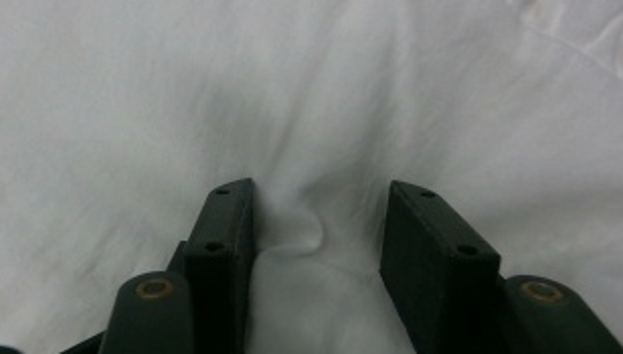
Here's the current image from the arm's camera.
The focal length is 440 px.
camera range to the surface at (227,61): 160 mm.
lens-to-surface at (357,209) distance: 138 mm.
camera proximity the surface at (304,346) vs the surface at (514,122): The surface at (304,346).
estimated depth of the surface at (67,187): 150 mm.
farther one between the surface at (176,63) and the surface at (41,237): The surface at (176,63).
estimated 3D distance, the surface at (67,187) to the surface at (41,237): 20 mm.
